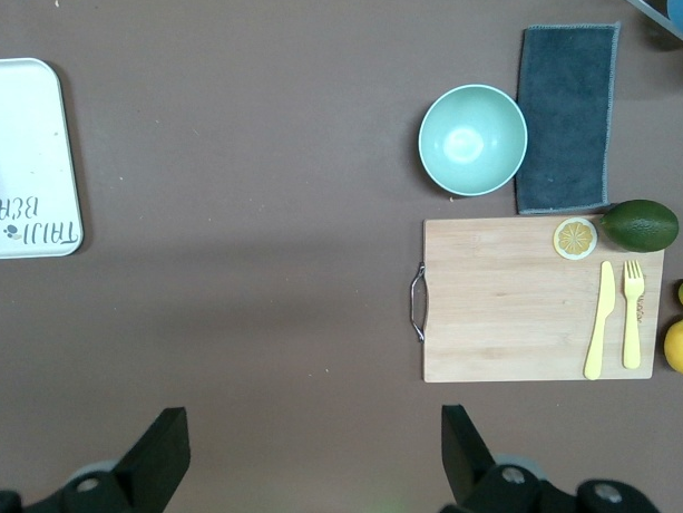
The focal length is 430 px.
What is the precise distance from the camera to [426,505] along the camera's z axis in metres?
0.67

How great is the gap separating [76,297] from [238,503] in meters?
0.41

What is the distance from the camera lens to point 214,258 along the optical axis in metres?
0.62

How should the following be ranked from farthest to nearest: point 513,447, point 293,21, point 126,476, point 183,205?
point 513,447 → point 183,205 → point 293,21 → point 126,476

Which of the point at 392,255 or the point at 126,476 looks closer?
the point at 126,476

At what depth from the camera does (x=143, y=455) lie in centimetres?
11.7

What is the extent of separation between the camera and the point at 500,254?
1.946ft

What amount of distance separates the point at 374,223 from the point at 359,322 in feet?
0.48

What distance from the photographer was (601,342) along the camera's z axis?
606 mm

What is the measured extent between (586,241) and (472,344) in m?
0.21

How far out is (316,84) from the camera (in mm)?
572

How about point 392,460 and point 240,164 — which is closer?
point 240,164

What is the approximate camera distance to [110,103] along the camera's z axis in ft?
1.92

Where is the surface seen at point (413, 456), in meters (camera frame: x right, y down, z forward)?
(0.111, 0.307, 0.658)

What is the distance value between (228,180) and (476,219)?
1.130 feet

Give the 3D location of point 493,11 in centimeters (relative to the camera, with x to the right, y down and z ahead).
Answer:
(19.5, -31.6, 54.9)

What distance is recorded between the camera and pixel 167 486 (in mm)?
132

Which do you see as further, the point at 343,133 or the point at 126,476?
the point at 343,133

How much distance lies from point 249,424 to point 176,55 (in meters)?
0.54

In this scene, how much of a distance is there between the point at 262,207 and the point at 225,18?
0.25m

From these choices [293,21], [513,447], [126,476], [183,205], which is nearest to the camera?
[126,476]

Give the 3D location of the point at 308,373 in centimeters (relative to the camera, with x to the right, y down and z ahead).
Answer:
(-5.0, 17.3, 64.2)

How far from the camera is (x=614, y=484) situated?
9.6 centimetres
